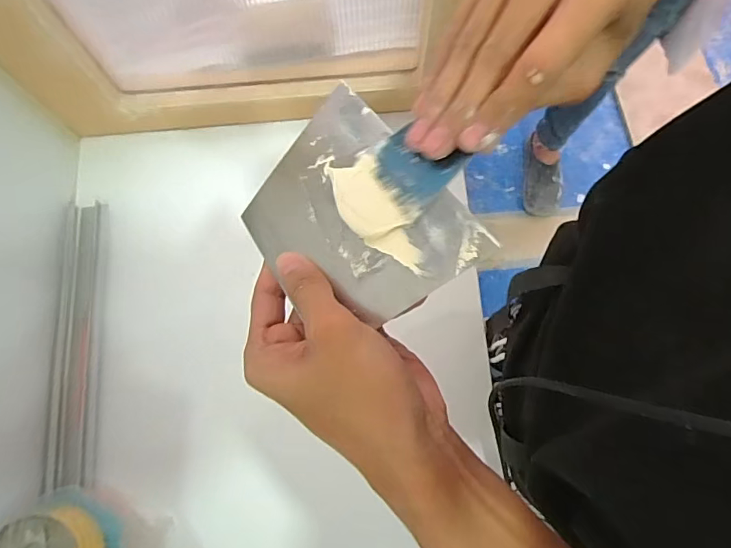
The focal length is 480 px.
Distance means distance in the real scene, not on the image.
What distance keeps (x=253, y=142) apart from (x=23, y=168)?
0.275 metres

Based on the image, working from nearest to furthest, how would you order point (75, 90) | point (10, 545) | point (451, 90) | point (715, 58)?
point (451, 90)
point (10, 545)
point (75, 90)
point (715, 58)

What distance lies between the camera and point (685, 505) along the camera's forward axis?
9.54 inches

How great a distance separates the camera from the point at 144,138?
63.3 centimetres

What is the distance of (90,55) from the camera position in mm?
525

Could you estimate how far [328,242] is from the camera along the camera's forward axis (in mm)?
250

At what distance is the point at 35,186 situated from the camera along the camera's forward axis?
590mm

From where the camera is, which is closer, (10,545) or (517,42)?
(517,42)

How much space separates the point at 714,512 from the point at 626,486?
0.040 m

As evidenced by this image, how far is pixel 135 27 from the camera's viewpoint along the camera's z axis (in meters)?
0.604

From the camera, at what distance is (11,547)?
0.398m

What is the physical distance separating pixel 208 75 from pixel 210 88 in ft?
0.057

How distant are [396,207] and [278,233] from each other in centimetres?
7.4

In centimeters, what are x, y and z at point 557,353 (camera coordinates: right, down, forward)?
(12.6, 5.2, 31.4)

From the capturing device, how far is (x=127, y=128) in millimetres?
632

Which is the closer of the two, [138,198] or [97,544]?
[97,544]

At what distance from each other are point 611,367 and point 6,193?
0.658 metres

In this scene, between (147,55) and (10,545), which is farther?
(147,55)

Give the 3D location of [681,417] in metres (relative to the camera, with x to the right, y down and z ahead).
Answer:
(0.129, 0.058, 0.196)

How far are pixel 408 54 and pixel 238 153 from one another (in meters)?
0.253

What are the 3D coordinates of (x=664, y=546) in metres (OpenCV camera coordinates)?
(0.144, 0.131, 0.231)

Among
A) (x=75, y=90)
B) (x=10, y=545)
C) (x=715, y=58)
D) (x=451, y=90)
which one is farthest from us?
(x=715, y=58)

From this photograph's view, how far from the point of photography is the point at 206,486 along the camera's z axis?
1.726ft
